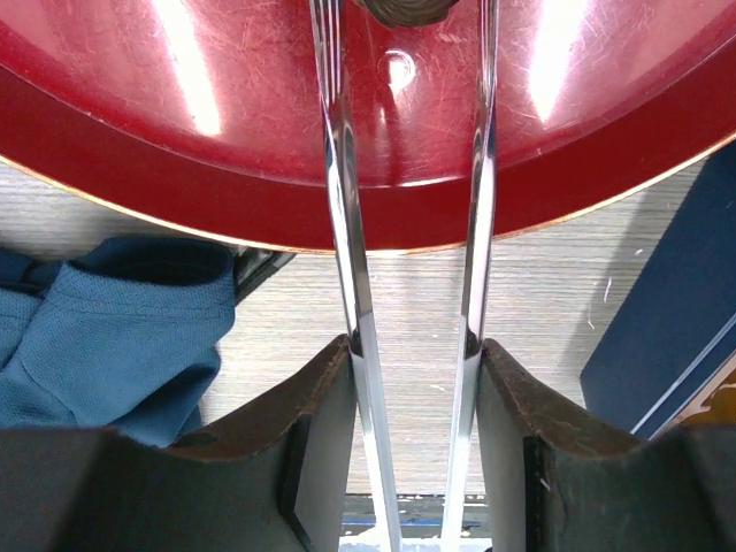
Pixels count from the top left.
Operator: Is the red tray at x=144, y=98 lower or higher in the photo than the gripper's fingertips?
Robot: Higher
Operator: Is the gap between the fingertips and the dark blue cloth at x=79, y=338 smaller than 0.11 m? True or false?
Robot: False
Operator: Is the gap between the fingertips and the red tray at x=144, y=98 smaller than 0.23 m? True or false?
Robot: True
